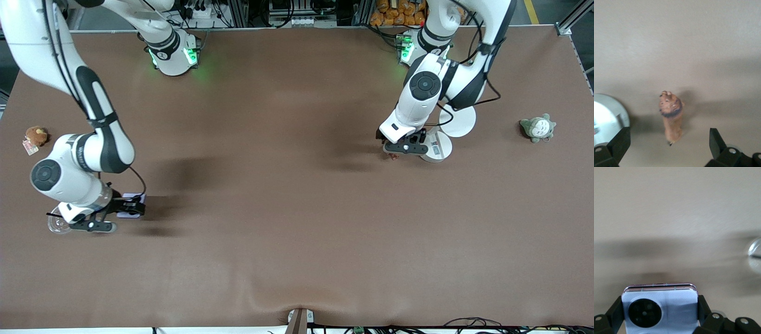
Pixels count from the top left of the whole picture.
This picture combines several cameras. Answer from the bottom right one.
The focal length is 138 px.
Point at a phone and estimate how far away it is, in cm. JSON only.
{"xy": [659, 311], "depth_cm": 12.9}
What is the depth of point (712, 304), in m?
0.219
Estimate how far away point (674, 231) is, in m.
0.212
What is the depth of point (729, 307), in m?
0.220
